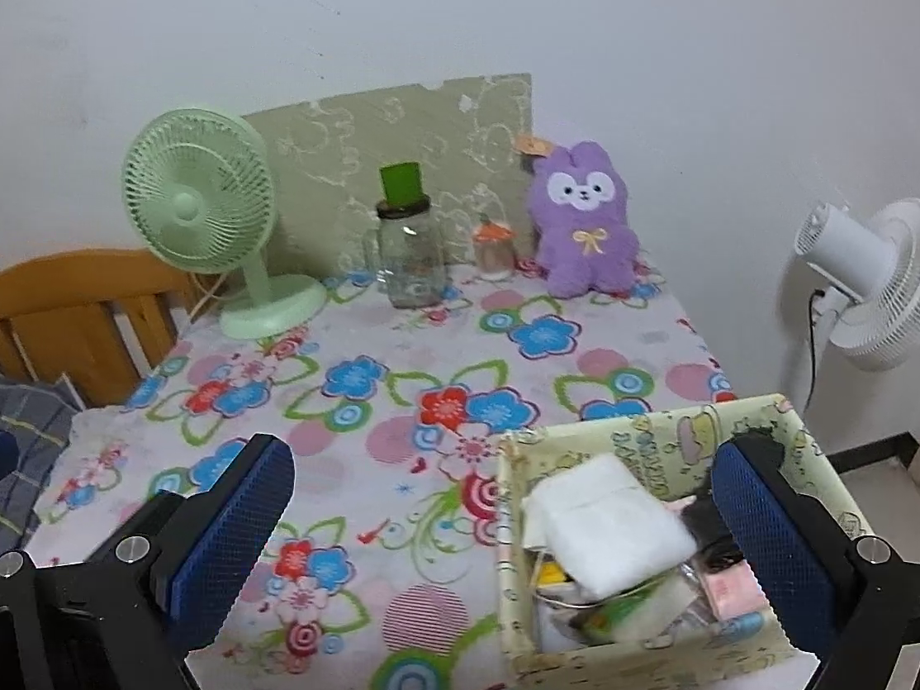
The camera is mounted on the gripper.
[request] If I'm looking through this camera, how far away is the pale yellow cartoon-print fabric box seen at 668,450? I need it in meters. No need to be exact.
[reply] 0.31 m
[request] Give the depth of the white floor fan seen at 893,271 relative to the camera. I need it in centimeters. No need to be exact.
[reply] 60 cm
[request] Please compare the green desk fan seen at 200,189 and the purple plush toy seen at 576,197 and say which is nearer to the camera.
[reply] the green desk fan
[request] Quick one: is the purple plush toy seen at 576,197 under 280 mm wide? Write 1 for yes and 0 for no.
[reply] 1
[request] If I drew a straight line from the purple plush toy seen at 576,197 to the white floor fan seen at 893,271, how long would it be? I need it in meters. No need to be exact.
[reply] 0.50 m
